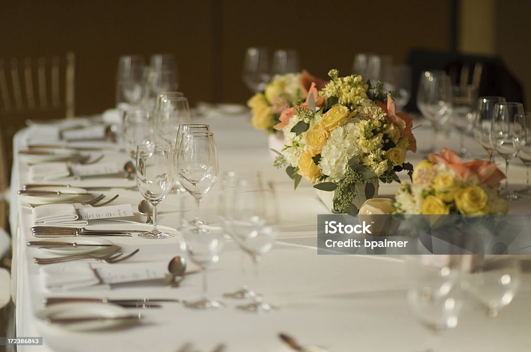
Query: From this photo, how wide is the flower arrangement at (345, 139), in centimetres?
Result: 30.3 centimetres
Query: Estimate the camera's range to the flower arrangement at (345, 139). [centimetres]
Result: 206.5 centimetres
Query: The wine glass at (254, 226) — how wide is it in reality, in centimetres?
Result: 7.7 centimetres
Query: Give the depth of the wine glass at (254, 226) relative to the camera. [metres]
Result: 1.679 metres
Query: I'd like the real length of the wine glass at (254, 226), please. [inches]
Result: 8.8 inches
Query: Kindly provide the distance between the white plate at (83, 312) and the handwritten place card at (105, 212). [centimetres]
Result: 54.2 centimetres
